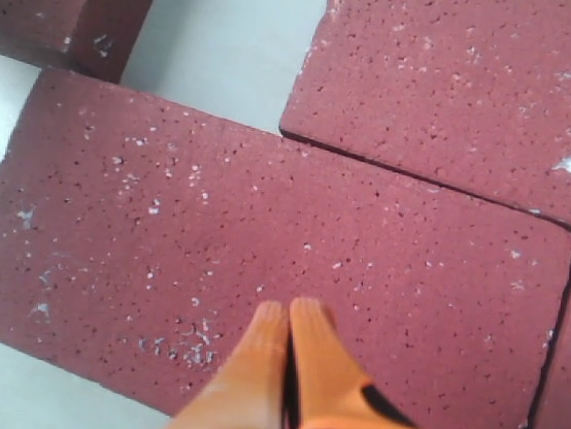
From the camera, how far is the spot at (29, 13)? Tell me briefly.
The camera depth at the spot at (29, 13) is 23.6 cm.
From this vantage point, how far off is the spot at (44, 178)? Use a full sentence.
The camera's distance to the spot at (44, 178) comes out to 22.1 cm.
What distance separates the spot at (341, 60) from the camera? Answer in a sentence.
From the viewpoint of this photo, the spot at (341, 60) is 21.1 cm away.
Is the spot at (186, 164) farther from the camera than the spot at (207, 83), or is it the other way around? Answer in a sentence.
Between the spot at (186, 164) and the spot at (207, 83), the more distant from the lens is the spot at (207, 83).
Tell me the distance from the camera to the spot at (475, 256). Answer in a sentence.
The range from the camera to the spot at (475, 256) is 19.2 cm.
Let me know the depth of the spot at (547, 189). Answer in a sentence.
Judging by eye, the spot at (547, 189) is 19.2 cm from the camera.
